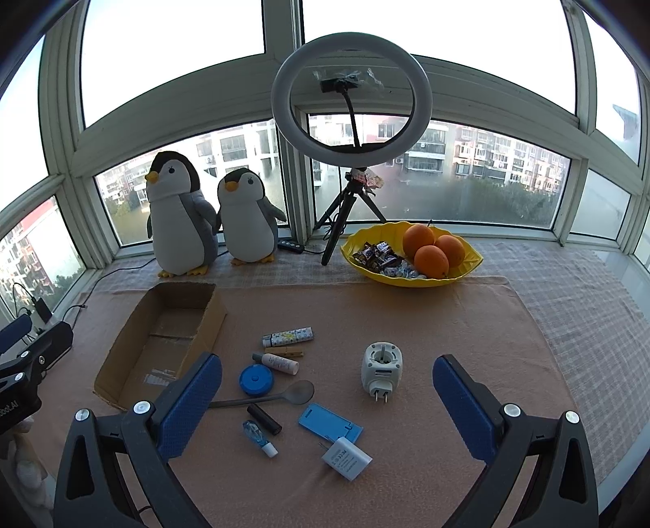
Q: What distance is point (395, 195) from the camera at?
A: Approximately 58.6cm.
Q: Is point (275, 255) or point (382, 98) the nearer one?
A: It looks like point (382, 98) is nearer.
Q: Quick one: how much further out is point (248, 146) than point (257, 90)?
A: Estimated 13.4cm.
